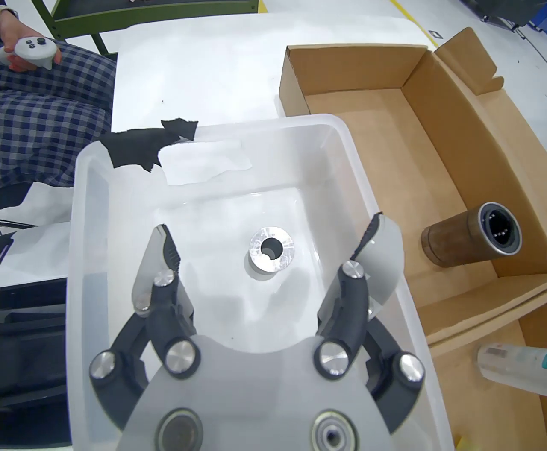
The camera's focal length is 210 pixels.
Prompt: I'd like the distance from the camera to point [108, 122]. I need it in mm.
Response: The camera is separated from point [108, 122] by 396 millimetres.

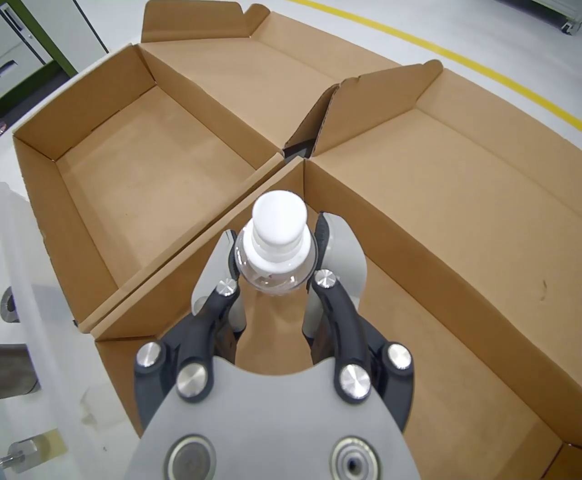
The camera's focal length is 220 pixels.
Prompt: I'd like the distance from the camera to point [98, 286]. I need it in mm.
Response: The camera is separated from point [98, 286] by 206 millimetres.

